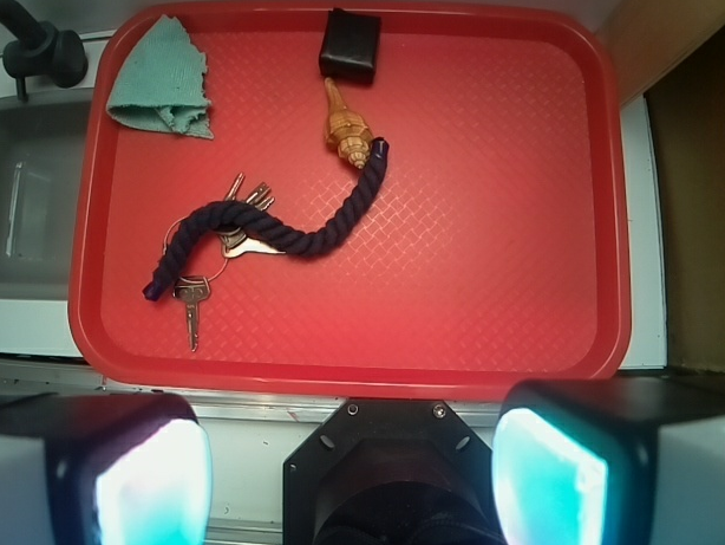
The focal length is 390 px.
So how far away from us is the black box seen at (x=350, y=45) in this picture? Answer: 29.3 cm.
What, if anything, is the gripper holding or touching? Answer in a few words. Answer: Nothing at all.
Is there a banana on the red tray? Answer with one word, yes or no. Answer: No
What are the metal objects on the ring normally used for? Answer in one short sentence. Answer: They are used to open and close locks.
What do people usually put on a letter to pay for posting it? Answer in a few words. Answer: A postage stamp.
